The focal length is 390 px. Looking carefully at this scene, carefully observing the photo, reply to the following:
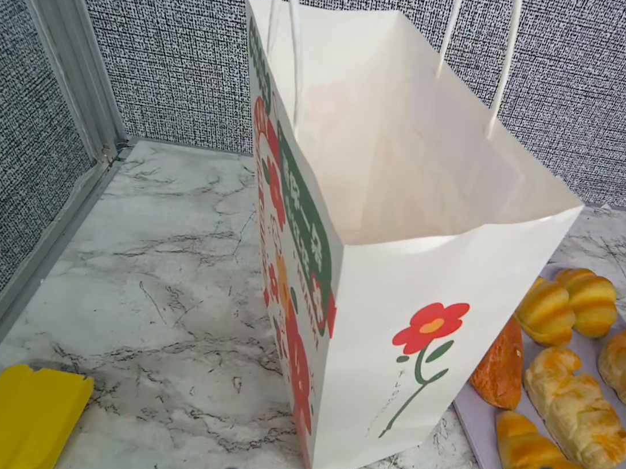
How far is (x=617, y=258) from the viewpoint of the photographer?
509 mm

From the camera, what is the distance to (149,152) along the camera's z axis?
60.2cm

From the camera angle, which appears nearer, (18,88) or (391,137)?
(391,137)

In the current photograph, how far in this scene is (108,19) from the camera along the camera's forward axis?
22.15 inches

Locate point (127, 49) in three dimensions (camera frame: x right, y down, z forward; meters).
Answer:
(-0.233, -0.223, 0.583)

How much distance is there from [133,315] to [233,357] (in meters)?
0.110

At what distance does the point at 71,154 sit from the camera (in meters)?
0.608

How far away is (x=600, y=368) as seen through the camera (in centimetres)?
37.1

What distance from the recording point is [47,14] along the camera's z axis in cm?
53.9

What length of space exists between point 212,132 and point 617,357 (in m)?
0.613

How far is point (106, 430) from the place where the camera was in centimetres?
34.1

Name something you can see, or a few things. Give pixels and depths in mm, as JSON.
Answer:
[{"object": "bag", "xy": [413, 334], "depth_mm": 179}, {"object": "yellow spatula", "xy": [14, 440], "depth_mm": 321}]

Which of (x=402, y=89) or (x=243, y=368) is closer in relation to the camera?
(x=402, y=89)

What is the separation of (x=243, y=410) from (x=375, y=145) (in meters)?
0.254

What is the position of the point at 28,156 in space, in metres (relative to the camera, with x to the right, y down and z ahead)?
(-0.323, -0.082, 0.533)

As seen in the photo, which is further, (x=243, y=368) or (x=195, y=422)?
(x=243, y=368)

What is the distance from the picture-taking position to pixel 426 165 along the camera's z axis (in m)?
0.273

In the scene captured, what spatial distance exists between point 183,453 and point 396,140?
298mm
